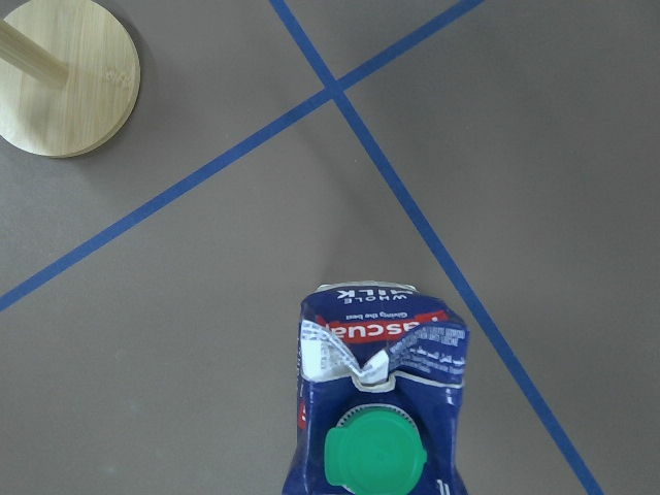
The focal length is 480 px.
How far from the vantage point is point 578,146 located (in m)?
0.362

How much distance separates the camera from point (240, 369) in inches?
14.38

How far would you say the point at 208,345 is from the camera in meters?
0.367

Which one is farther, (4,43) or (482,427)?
(482,427)

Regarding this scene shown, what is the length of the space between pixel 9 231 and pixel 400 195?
1.009 ft

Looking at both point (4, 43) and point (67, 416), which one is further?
point (67, 416)

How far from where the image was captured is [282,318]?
1.200 ft

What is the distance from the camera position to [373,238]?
1.198 ft

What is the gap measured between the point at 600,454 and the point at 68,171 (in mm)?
458

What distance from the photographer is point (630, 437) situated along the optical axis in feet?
1.154

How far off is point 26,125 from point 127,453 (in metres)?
0.263

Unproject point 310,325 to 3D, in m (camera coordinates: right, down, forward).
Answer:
(-0.007, 0.026, 0.164)

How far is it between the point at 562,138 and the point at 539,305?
12.7 centimetres

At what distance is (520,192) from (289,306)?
0.640ft

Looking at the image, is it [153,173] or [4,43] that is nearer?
[4,43]

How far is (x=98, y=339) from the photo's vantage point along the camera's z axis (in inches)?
14.59

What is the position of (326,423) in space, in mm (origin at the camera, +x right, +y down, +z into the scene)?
(-1, 61, 170)

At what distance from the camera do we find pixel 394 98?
1.210ft

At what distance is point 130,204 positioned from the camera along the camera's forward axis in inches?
14.71

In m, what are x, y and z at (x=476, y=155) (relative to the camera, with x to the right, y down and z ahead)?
(0.111, -0.072, 0.365)

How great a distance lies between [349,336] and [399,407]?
3.6 centimetres
